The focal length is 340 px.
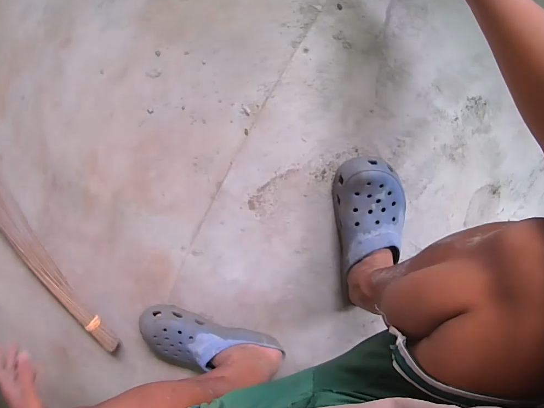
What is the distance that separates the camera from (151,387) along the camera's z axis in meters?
0.380

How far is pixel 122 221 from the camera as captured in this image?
55.7 cm

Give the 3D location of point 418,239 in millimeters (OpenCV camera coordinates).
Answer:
(289, 74, 625)

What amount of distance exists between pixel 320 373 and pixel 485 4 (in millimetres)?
499

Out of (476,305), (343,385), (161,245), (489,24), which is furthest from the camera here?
(161,245)

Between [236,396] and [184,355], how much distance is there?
0.241 metres

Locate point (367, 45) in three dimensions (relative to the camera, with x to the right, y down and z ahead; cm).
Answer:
(15.0, -25.6, 48.6)

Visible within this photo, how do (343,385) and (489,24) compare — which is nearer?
(489,24)

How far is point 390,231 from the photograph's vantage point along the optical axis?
53.7cm

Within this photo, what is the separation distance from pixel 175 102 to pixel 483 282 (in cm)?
47.2

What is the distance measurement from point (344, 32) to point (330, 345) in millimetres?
628

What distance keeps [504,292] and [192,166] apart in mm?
466

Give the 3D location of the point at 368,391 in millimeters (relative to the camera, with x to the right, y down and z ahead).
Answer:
(101, 211, 324)

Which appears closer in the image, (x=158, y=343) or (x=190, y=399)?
(x=190, y=399)

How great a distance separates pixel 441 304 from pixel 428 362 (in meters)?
0.052

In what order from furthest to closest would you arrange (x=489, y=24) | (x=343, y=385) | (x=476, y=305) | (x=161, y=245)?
(x=161, y=245) → (x=343, y=385) → (x=489, y=24) → (x=476, y=305)

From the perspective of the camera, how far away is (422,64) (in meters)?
0.502

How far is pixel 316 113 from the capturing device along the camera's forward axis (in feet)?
1.713

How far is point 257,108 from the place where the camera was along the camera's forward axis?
51.1 cm

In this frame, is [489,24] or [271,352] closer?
[489,24]

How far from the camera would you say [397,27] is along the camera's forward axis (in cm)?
47.7

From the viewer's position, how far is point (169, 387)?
1.280 feet

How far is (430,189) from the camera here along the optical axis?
1.932 ft
